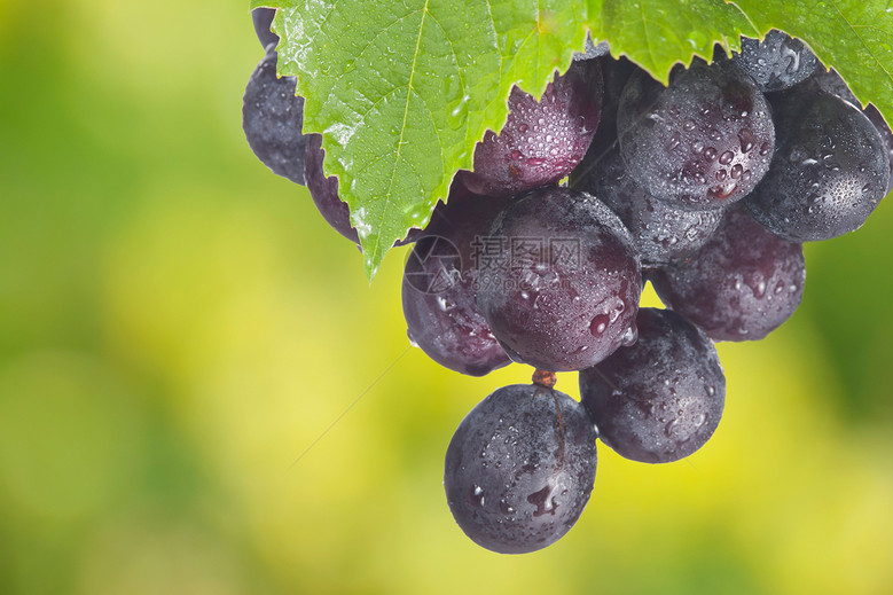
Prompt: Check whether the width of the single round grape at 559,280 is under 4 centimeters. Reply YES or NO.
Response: YES

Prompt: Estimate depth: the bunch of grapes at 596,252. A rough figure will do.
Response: 14 centimeters

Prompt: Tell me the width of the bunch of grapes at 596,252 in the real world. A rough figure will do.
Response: 8 centimeters

